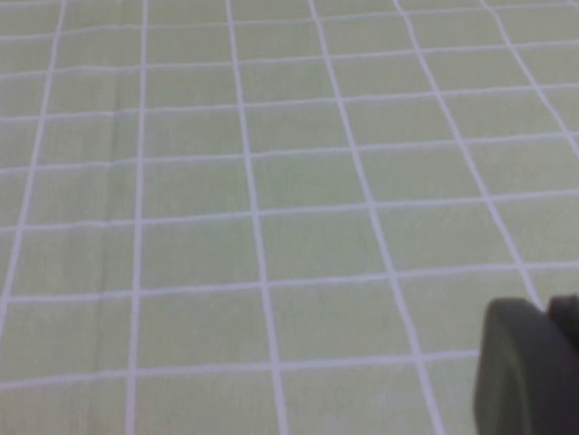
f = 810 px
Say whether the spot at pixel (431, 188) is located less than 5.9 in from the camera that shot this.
no
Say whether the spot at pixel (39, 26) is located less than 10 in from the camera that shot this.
no
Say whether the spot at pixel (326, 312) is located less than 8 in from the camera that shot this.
no
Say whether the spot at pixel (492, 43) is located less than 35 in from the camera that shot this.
yes
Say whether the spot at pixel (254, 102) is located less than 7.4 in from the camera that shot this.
no
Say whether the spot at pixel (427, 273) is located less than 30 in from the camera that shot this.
yes
